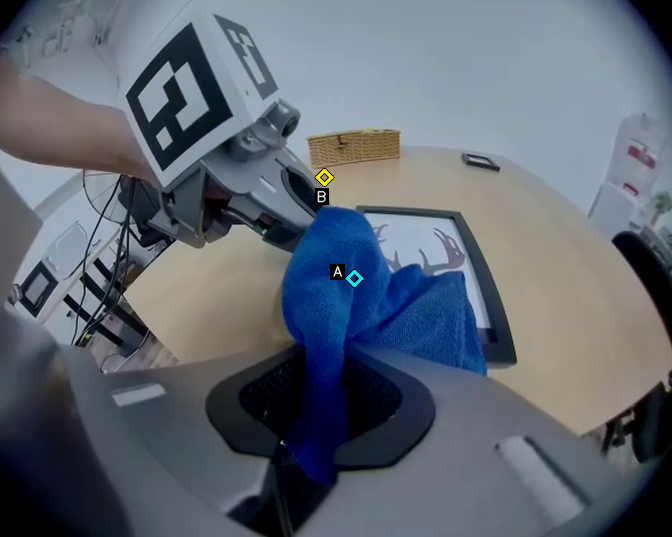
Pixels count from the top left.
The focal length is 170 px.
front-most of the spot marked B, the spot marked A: spot marked A
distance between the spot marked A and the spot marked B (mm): 405
